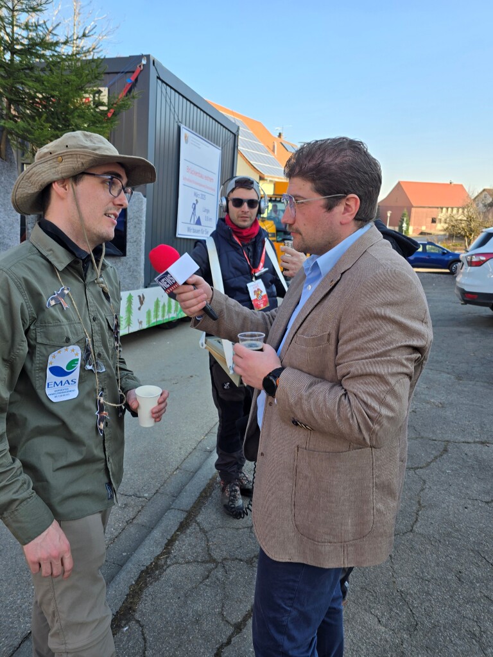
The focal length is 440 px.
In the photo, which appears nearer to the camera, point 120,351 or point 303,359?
point 303,359

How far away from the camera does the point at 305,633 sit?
1.45m

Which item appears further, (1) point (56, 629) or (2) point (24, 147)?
(2) point (24, 147)

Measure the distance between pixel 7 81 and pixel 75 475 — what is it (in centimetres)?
544

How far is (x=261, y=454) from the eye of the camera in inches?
61.7

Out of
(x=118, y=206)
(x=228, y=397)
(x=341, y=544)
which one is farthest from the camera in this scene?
(x=228, y=397)

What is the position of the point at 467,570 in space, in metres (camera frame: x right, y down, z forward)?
(1.31, 1.43, 2.58)

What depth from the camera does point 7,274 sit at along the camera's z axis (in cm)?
135

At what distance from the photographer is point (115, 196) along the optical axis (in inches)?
67.7

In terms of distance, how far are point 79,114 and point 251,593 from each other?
5830mm

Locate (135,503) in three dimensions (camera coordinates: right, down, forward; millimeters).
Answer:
(-817, 1282, 3199)

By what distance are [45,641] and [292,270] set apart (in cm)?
234

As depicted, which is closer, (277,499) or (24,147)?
(277,499)

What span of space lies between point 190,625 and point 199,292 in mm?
1645

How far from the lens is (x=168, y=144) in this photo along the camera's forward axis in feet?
24.8

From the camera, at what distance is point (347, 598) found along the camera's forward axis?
2379 mm

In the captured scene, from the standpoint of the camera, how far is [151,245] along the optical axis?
7.56 meters

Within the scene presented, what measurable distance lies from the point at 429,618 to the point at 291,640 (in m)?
1.22

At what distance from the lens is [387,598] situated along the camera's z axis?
237 centimetres

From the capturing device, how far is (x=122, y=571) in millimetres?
2465

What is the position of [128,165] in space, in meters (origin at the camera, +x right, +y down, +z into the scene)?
(-0.50, -0.69, 1.83)

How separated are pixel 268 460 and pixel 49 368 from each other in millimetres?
806

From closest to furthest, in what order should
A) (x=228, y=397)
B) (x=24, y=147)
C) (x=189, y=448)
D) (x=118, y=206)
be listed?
(x=118, y=206)
(x=228, y=397)
(x=189, y=448)
(x=24, y=147)
